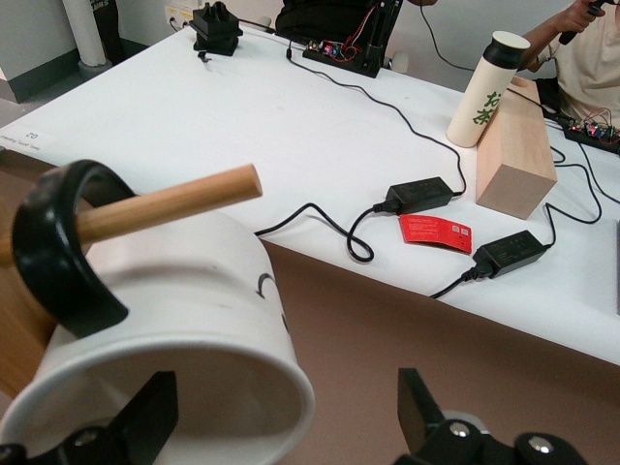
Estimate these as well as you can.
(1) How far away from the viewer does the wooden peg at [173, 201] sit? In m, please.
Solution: About 0.104 meters
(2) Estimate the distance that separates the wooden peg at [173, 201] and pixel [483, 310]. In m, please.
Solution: About 0.524 meters
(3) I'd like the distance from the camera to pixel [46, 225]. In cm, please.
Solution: About 9.5 centimeters
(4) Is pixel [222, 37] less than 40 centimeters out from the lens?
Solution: No
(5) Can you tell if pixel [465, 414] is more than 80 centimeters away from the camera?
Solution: No
